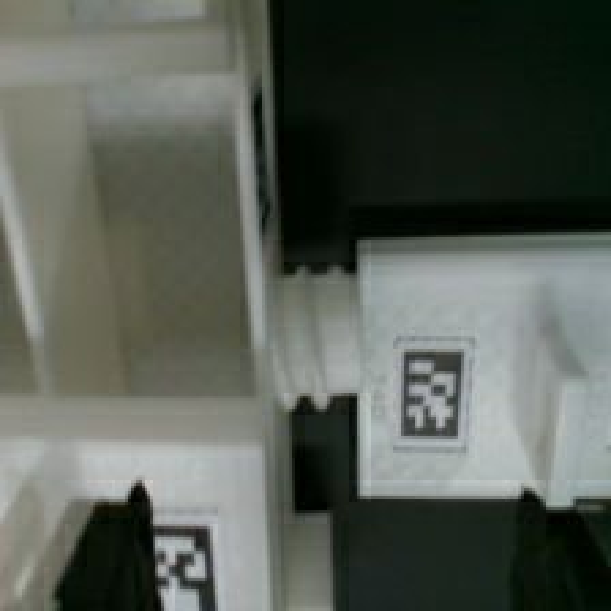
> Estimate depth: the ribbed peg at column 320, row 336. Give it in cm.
11.6 cm
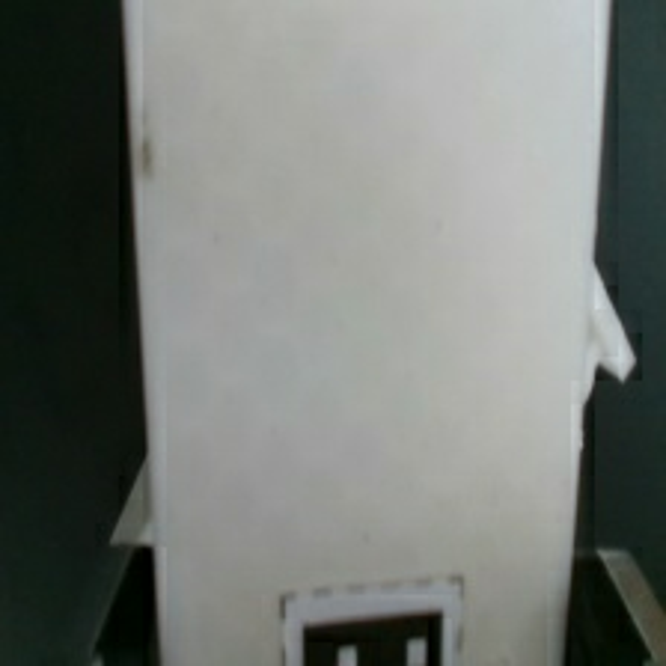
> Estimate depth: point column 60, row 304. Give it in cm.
22.1 cm
